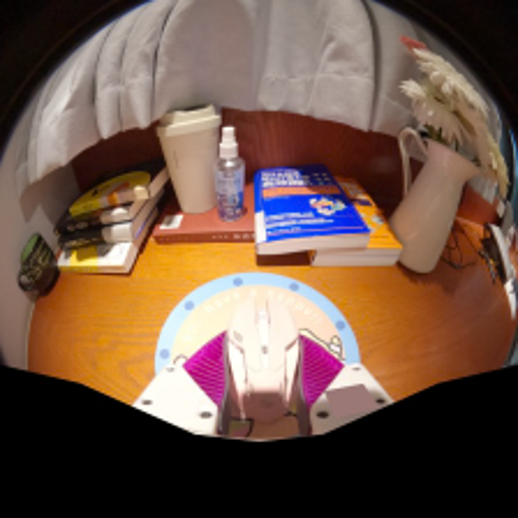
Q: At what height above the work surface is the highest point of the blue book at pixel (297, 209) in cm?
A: 6.1
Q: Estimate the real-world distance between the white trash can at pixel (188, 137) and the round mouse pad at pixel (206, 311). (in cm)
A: 21.3
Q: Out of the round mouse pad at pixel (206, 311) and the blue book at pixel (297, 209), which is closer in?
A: round mouse pad
